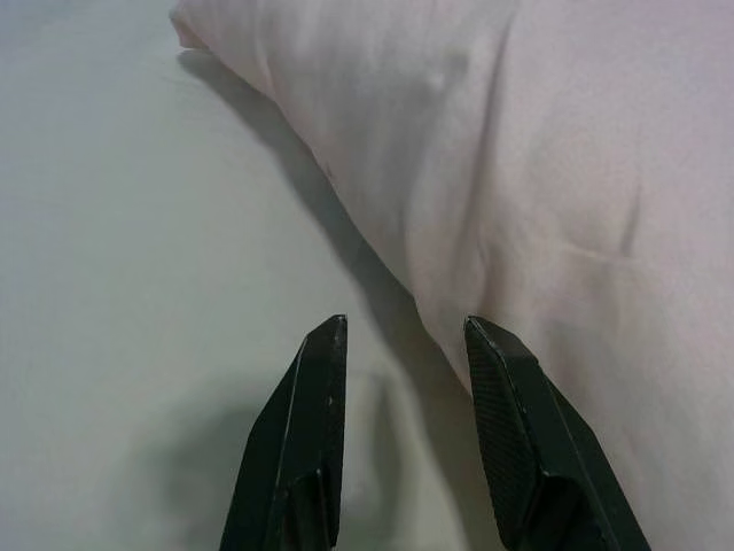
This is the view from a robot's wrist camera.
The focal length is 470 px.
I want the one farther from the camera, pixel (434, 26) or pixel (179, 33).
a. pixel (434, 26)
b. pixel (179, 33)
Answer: b. pixel (179, 33)
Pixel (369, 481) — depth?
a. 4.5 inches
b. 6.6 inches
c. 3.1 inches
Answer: b. 6.6 inches
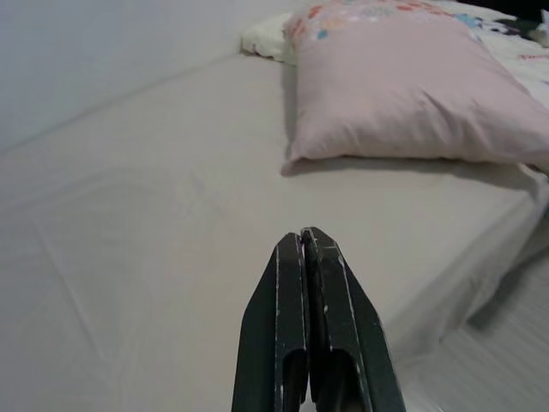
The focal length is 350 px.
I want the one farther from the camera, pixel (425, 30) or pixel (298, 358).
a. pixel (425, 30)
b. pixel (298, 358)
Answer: a. pixel (425, 30)
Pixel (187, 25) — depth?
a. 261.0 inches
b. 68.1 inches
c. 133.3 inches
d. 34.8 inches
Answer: d. 34.8 inches
